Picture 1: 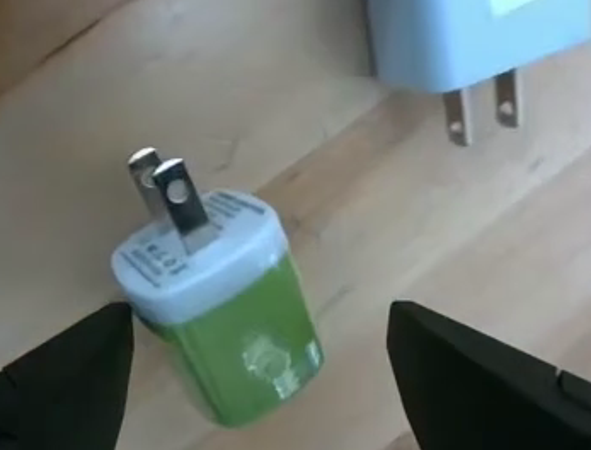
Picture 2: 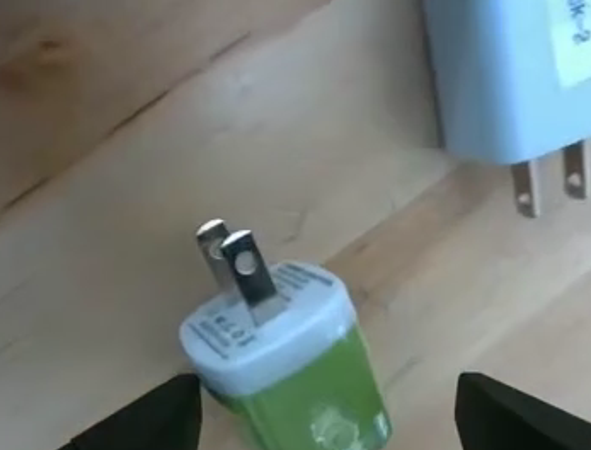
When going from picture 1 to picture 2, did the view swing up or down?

Up

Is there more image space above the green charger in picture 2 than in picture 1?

Yes

